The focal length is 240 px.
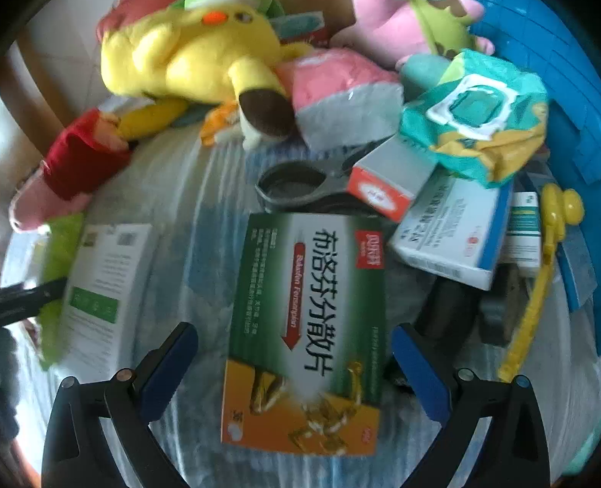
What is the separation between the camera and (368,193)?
136 millimetres

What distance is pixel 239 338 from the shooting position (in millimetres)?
116

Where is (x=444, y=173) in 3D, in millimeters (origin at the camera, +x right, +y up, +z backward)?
(109, 54, -149)

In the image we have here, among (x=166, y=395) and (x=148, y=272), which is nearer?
(x=166, y=395)

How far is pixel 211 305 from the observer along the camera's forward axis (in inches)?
5.61

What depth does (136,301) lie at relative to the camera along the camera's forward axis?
5.50 inches

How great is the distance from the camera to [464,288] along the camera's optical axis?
110 mm

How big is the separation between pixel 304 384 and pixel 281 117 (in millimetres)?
162

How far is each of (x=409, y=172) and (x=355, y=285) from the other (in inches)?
3.07

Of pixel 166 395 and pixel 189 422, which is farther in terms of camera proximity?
pixel 189 422

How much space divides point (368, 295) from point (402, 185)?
2.54 inches

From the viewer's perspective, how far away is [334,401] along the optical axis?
0.10 meters

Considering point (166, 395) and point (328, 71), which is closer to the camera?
point (166, 395)

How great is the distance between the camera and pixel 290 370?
10.7 cm

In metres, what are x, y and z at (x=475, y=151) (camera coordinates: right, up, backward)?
(0.107, 0.058, -0.107)

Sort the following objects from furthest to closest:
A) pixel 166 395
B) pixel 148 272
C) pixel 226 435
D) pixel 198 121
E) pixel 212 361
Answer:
pixel 198 121, pixel 148 272, pixel 212 361, pixel 226 435, pixel 166 395

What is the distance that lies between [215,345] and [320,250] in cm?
8.8

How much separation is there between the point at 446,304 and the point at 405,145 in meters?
0.11

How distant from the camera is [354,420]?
0.09 metres

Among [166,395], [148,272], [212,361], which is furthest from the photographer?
[148,272]

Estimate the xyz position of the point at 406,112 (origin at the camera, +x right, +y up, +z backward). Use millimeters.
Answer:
(80, 100, -146)

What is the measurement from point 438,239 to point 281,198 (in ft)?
0.33

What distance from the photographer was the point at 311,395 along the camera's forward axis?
0.329 feet
